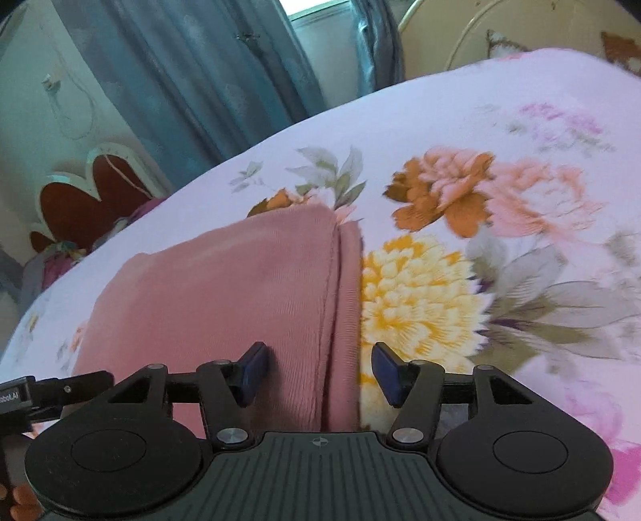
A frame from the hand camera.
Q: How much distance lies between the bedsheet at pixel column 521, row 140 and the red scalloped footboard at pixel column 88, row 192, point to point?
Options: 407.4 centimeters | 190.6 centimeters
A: 190.6 centimeters
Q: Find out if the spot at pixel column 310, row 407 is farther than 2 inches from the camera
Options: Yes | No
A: Yes
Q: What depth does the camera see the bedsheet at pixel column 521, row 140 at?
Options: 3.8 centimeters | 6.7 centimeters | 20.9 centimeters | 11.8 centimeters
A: 20.9 centimeters
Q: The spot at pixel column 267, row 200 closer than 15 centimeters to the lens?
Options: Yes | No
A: No
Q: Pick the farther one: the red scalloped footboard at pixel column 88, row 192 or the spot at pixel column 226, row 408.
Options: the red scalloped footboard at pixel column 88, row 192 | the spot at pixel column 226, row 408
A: the red scalloped footboard at pixel column 88, row 192
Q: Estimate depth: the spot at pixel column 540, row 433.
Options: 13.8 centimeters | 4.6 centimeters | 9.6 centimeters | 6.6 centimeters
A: 4.6 centimeters
